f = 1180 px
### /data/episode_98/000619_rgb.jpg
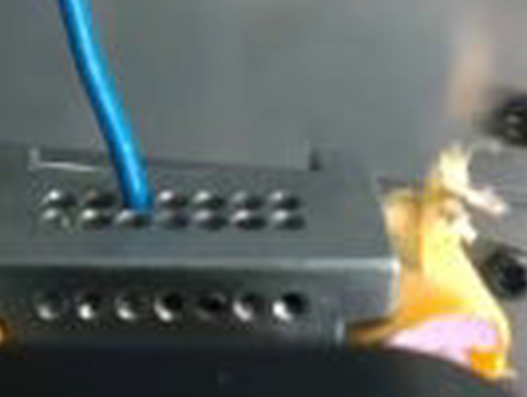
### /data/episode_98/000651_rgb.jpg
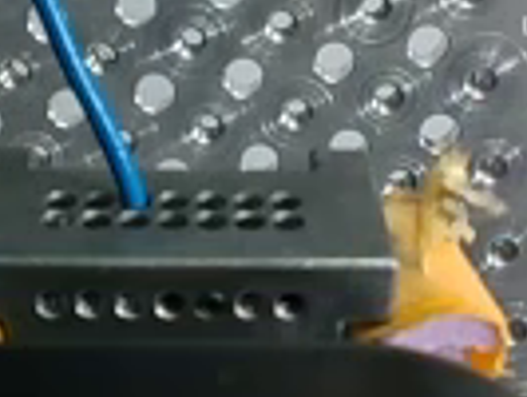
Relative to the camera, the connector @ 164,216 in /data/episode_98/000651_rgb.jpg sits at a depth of 119 millimetres.
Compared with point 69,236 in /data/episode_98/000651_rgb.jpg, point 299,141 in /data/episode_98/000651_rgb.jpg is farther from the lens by 149 millimetres.
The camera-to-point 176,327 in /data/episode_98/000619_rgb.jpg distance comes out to 114 millimetres.
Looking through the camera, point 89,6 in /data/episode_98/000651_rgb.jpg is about 254 millimetres away.
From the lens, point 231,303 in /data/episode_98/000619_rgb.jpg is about 113 millimetres away.
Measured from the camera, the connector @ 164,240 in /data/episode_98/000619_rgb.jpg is 114 millimetres away.
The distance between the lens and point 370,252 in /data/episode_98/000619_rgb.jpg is 113 millimetres.
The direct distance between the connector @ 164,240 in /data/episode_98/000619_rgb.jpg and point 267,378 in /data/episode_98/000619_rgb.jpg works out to 32 millimetres.
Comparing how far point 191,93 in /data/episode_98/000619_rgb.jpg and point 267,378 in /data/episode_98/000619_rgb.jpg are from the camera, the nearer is point 267,378 in /data/episode_98/000619_rgb.jpg.
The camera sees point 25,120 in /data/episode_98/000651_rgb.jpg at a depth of 262 millimetres.
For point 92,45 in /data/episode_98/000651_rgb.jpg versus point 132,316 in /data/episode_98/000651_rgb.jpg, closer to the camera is point 132,316 in /data/episode_98/000651_rgb.jpg.
